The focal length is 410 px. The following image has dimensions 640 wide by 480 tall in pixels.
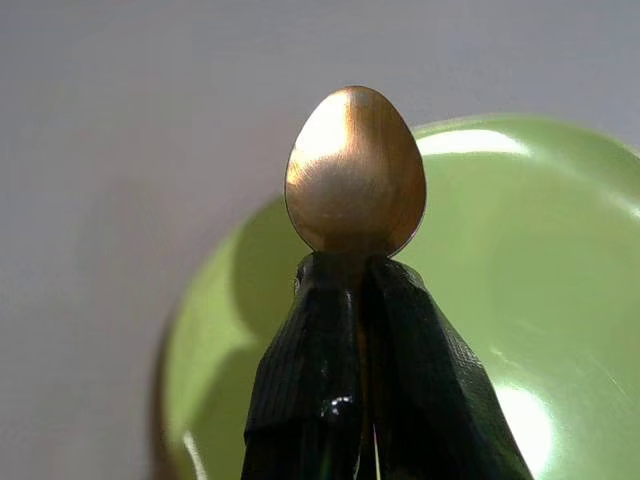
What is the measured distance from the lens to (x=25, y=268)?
0.15 metres

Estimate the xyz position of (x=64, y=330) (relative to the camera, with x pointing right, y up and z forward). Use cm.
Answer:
(-8.9, -3.2, 13.9)

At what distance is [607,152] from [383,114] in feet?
0.39

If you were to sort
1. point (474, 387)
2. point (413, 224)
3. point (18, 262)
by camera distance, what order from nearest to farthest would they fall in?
point (474, 387), point (413, 224), point (18, 262)

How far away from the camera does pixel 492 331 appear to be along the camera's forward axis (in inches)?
5.54

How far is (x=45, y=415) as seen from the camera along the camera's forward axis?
124 mm

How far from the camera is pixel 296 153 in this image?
12.4 cm

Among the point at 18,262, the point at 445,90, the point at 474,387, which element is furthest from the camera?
the point at 445,90

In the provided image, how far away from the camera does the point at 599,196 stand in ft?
0.57

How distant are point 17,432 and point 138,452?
0.124 ft

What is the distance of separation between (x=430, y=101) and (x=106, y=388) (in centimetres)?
19.1

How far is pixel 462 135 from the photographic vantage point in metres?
0.18

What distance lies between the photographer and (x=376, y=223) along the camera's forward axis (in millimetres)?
118

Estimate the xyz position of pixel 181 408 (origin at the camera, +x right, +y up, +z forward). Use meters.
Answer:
(-0.044, -0.052, 0.124)

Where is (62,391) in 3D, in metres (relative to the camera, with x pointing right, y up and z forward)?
(-0.083, -0.048, 0.128)

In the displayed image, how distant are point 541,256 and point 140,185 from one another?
17.1cm

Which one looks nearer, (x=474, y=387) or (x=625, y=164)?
(x=474, y=387)

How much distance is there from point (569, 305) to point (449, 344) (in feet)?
0.35

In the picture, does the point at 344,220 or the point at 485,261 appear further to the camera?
the point at 485,261

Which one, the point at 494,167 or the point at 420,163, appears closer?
the point at 420,163

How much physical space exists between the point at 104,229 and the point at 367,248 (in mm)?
113

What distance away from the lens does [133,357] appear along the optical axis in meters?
0.13

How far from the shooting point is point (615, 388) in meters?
0.13
